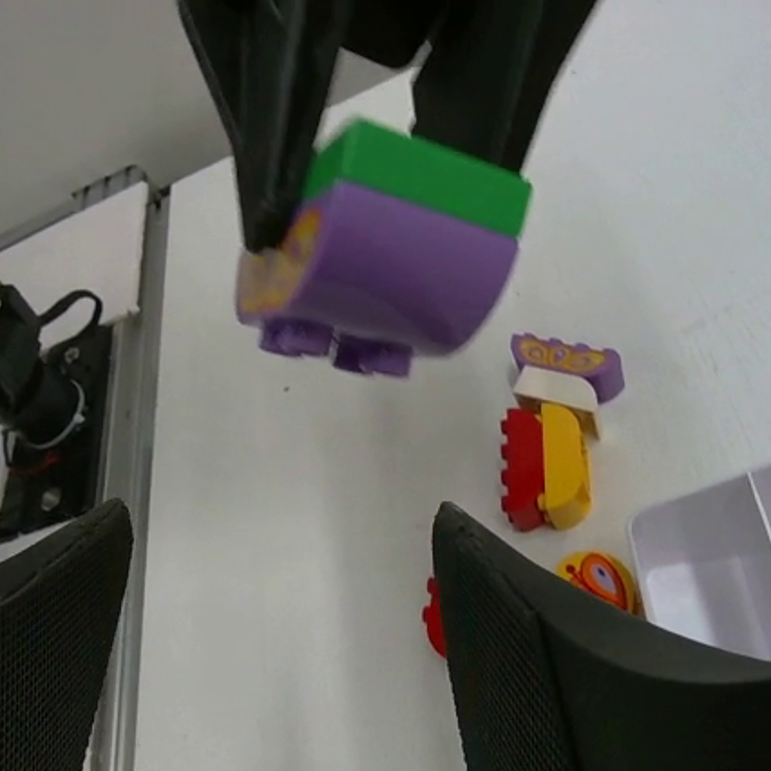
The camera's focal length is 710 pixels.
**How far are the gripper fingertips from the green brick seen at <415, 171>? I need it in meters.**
Roughly 0.075 meters.

